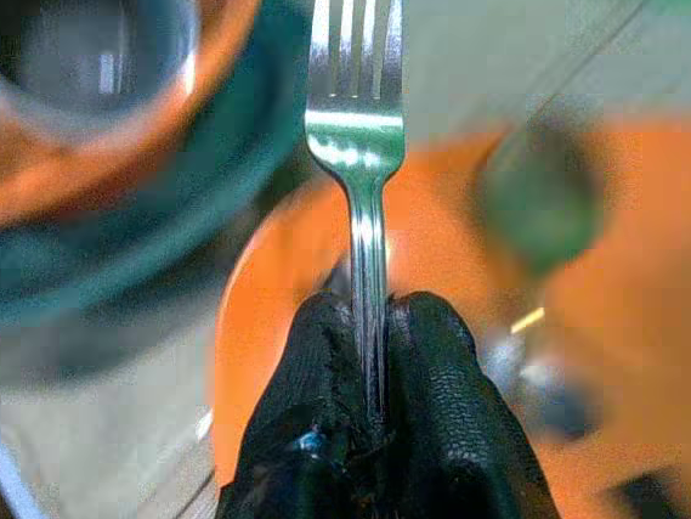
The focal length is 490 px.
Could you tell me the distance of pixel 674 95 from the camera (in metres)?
0.202

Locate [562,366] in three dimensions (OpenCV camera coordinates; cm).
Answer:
(6.2, 3.1, 14.4)

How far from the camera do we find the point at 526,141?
166 millimetres

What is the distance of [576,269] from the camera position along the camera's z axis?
15.6 cm

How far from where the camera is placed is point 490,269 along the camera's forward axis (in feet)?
0.528

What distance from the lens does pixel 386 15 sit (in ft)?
0.394

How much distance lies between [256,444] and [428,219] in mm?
120

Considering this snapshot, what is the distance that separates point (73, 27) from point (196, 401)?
0.136m

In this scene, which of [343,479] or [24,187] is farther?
[24,187]

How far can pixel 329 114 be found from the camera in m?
0.114

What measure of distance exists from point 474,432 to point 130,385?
13.4 centimetres

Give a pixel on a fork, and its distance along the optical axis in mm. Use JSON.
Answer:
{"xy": [356, 109], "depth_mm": 114}

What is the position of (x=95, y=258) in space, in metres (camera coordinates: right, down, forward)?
(-0.081, 0.000, 0.158)

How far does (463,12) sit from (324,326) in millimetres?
221

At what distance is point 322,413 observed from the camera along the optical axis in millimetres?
63

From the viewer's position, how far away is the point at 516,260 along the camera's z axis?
0.158 metres

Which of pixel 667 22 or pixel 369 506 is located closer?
pixel 369 506

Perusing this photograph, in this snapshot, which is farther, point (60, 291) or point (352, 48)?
point (60, 291)
